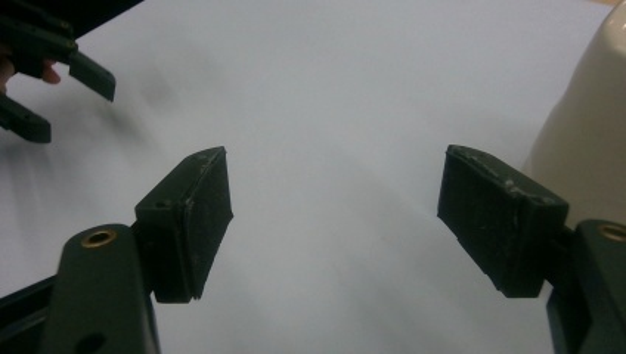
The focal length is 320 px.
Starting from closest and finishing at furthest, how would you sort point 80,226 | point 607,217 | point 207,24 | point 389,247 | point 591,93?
point 591,93 < point 607,217 < point 389,247 < point 80,226 < point 207,24

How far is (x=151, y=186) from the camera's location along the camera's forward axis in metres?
0.254

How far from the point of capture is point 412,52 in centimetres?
27.3

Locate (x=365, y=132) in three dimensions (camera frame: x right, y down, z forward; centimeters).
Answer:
(3.9, -3.3, 23.4)

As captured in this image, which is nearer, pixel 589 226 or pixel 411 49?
pixel 589 226

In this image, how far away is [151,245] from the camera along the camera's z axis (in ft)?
0.232

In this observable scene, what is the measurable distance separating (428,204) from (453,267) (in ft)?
0.130

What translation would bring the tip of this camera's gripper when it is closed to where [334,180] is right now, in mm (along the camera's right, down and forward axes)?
(6, -4, 105)

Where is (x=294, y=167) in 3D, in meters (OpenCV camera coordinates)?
(-0.013, -0.007, 0.231)

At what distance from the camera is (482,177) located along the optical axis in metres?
0.083

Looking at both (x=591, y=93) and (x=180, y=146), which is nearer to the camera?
(x=591, y=93)

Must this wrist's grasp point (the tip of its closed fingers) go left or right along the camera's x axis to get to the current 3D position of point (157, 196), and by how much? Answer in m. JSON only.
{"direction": "left", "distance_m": 0.044}

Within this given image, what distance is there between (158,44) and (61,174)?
0.624 ft

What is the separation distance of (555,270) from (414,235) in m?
0.112

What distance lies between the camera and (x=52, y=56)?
251mm

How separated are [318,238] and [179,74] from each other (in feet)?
0.819

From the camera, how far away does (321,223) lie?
20.1 cm

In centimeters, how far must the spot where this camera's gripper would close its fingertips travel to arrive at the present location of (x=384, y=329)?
8.9

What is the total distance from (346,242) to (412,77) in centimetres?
14.8

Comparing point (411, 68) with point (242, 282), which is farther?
point (411, 68)

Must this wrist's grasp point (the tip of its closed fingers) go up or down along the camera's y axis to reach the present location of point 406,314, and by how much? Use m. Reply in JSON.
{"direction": "down", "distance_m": 0.063}

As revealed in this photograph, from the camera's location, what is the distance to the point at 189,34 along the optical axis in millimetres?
383

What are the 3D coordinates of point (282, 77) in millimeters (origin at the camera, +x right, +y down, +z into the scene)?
(-27, -91, 294)

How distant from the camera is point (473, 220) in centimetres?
8.7

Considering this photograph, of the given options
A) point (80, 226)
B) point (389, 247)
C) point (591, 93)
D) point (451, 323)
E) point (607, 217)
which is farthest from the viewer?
point (80, 226)

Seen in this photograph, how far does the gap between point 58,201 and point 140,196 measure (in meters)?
0.085

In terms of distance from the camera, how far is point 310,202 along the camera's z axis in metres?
0.211
